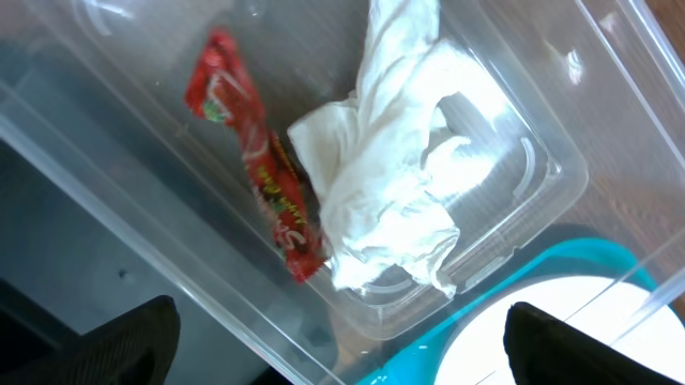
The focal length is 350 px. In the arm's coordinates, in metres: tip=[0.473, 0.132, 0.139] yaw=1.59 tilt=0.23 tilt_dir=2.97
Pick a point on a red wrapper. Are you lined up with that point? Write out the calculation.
Red wrapper: at (222, 97)
Going straight down, the gripper lands at: (335, 218)
Gap right in the image ~ -0.062 m
Gap up in the image ~ 0.062 m
Image right, in the arm's axes = (cos(yaw), sin(yaw)) = (cos(1.59), sin(1.59)) = (-0.019, 1.000)
Image up, in the arm's axes = (-sin(yaw), cos(yaw)) = (-1.000, -0.019)
Move = gap right * image right + gap up * image up = -0.062 * (-0.019, 1.000) + 0.062 * (-1.000, -0.019) = (-0.061, -0.063) m
Goal = tip + move = (0.473, 0.132) + (-0.061, -0.063) = (0.412, 0.069) m
Distance to move = sqrt((-0.061)**2 + (-0.063)**2) = 0.088 m
Lined up (within 0.02 m)? 0.088 >= 0.02, so no
